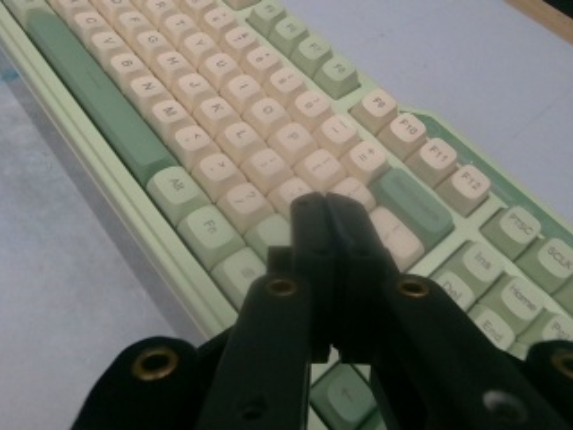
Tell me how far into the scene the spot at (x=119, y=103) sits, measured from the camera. Roughly 0.176m
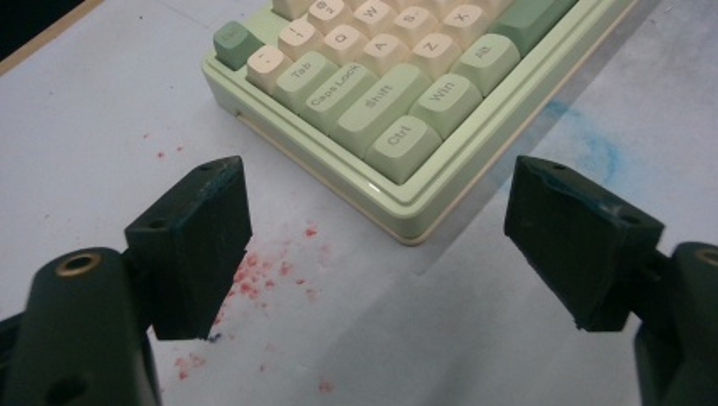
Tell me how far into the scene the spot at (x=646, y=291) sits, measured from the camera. Roughly 0.071m
